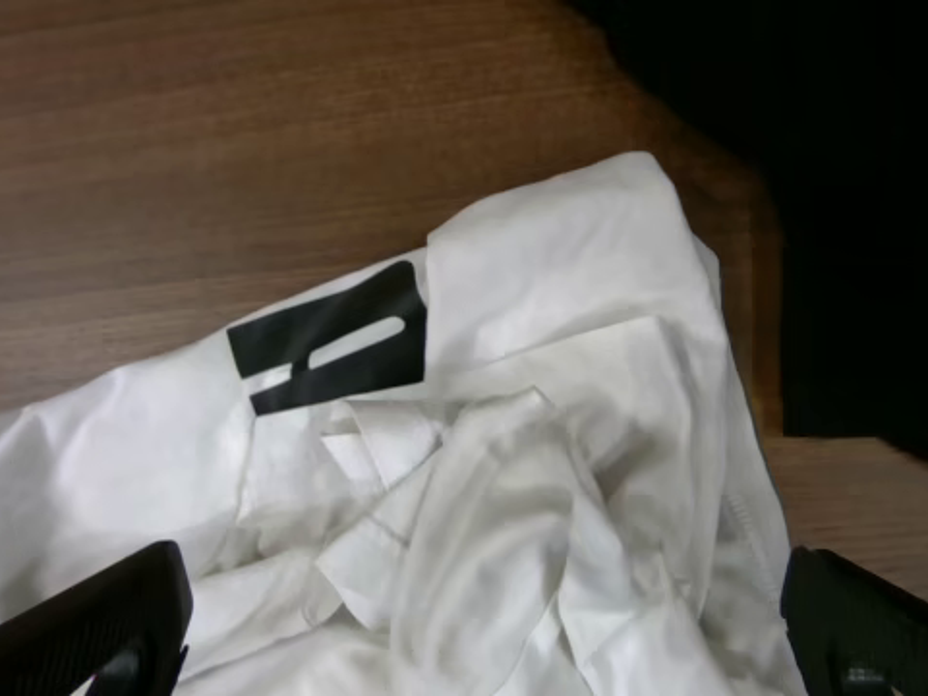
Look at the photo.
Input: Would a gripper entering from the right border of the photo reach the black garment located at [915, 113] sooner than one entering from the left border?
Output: yes
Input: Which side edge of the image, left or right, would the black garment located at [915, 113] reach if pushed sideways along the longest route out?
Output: left
